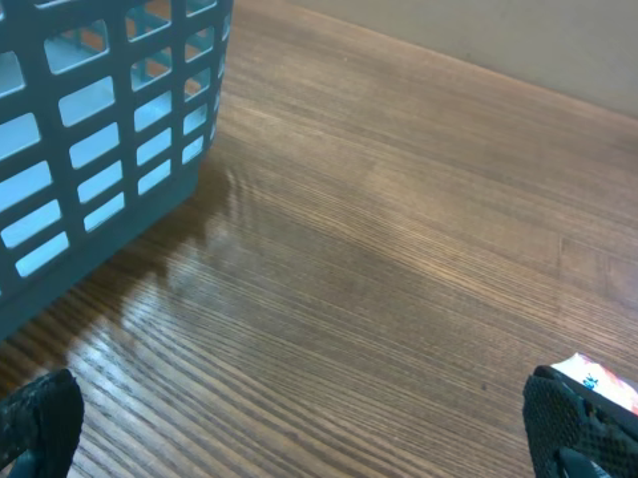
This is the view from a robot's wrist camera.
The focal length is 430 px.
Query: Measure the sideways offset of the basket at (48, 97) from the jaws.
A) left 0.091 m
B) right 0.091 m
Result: A)
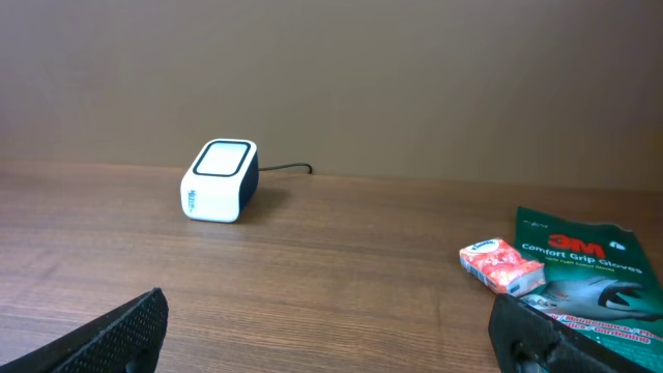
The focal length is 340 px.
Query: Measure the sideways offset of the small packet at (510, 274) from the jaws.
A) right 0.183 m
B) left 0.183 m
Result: A)
